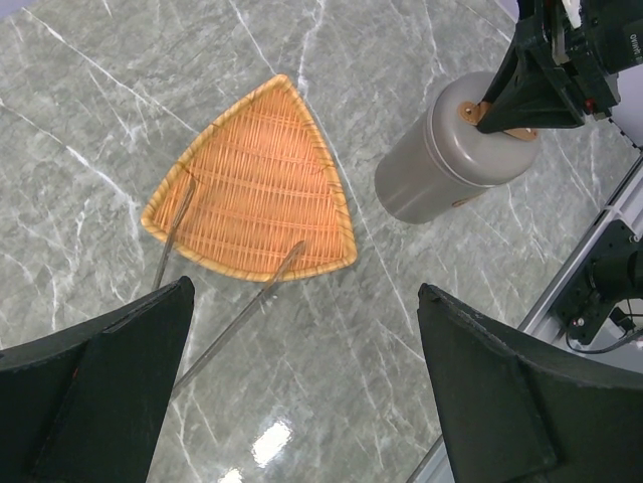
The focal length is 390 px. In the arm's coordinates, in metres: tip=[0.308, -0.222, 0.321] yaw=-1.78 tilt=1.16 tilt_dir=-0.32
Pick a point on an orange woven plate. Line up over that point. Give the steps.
Orange woven plate: pixel (268, 193)
Where the gripper would land: (252, 329)
Gap right in the image ≈ 0.010 m
Gap up in the image ≈ 0.155 m
Image right, in the arm's axes = (cos(yaw), sin(yaw)) = (cos(-1.78), sin(-1.78)) = (-0.208, -0.978)
Image up, in the arm's axes = (-sin(yaw), cos(yaw)) = (0.978, -0.208)
Move = gap right * image right + gap up * image up = 0.010 * (-0.208, -0.978) + 0.155 * (0.978, -0.208) = (0.150, -0.042) m
New position = tip + move = (0.308, -0.222) + (0.150, -0.042) = (0.458, -0.264) m
Distance to move = sqrt(0.150^2 + (-0.042)^2) = 0.156 m
Lined up already (within 0.02 m)? 0.156 >= 0.02, so no
